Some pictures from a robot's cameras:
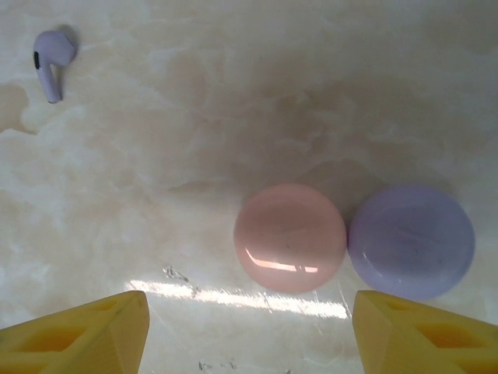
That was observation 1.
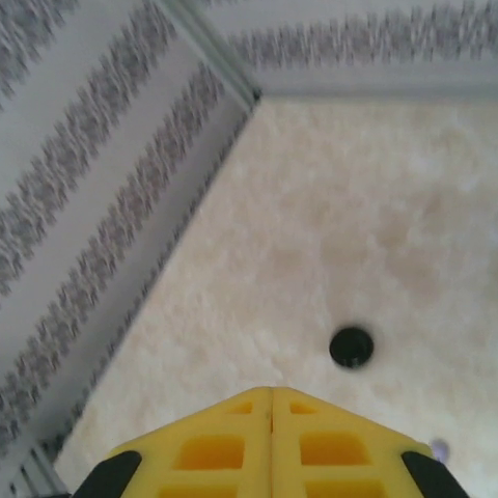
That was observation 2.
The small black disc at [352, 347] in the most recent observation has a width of 0.048 meters.
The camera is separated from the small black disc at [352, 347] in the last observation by 0.435 meters.
